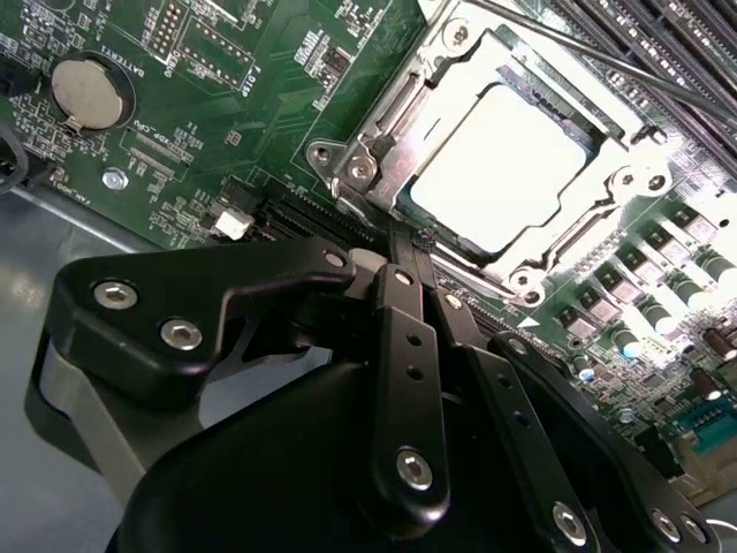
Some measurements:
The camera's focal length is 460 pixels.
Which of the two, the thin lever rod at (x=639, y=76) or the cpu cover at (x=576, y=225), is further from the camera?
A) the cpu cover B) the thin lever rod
A) the cpu cover
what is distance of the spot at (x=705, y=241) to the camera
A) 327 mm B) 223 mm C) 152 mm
C) 152 mm
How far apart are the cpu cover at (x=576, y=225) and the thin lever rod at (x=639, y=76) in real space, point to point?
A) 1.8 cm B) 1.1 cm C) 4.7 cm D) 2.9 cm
C) 4.7 cm
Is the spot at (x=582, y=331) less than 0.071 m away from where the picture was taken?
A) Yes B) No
B) No
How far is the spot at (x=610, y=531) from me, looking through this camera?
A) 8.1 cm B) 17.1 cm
A) 8.1 cm
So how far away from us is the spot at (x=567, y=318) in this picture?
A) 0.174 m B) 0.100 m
A) 0.174 m
